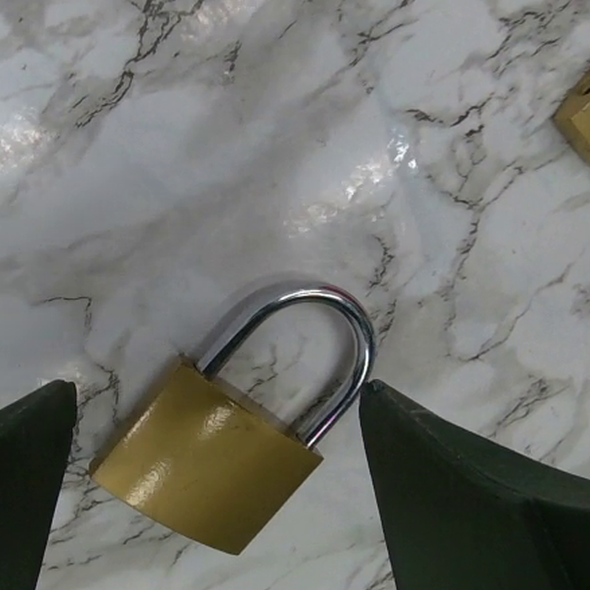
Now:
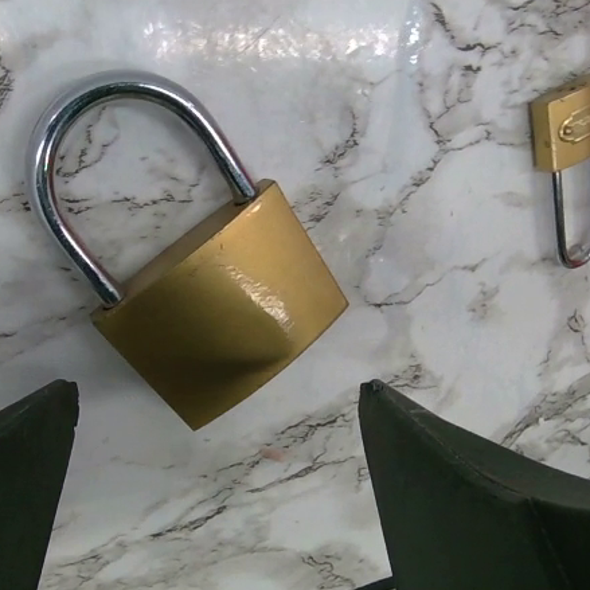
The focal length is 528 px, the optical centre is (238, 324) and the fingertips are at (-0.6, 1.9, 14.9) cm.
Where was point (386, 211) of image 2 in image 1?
[446, 287]
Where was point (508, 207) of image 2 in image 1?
[574, 211]
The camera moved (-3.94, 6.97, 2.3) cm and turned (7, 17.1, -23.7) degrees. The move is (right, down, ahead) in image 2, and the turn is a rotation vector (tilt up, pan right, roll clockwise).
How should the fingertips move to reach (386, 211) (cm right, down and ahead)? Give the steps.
Same point in image 1: (446, 287)
Lens distortion: small
With the camera's turn undone = (446, 287) rotated by (-7, -17.1, 23.7) degrees = (268, 401)
Shift in y = 401 - 211 = 190 px
Pixels from centre = 401 - 324 = 77 px
Depth = (focal length * move down - pixels from centre * move ahead) / shift = (528 * 6.97 - 77 * 2.3) / 190 = (3680.16 - 177.1) / 190 = 3503.06 / 190 = 18.4 cm
Right of the camera = (x - centre x) * depth / focal length = (386 - 238) * 18.4 / 528 = 5.2 cm
Down from the camera = (y - centre y) * depth / focal length = (211 - 324) * 18.4 / 528 = -3.9 cm
Offset = (right, down, depth) - fingertips = (5.2, -3.9, 18.4) - (-0.6, 1.9, 14.9) = (5.8, -5.8, 3.5) cm
Would the fingertips close on that exact spot? no
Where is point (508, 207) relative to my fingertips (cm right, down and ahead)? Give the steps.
Same point in image 1: (574, 211)
Lens distortion: small
With the camera's turn undone = (574, 211) rotated by (-7, -17.1, 23.7) degrees = (388, 381)
Shift in y = 381 - 207 = 174 px
Pixels from centre = 381 - 324 = 57 px
Depth = (focal length * move down - pixels from centre * move ahead) / shift = (528 * 6.97 - 57 * 2.3) / 174 = (3680.16 - 131.1) / 174 = 3549.06 / 174 = 20.4 cm
Right of the camera = (x - centre x) * depth / focal length = (508 - 238) * 20.4 / 528 = 10.4 cm
Down from the camera = (y - centre y) * depth / focal length = (207 - 324) * 20.4 / 528 = -4.5 cm
Offset = (right, down, depth) - fingertips = (10.4, -4.5, 20.4) - (-0.6, 1.9, 14.9) = (11.0, -6.4, 5.5) cm
Would the fingertips close on that exact spot? no
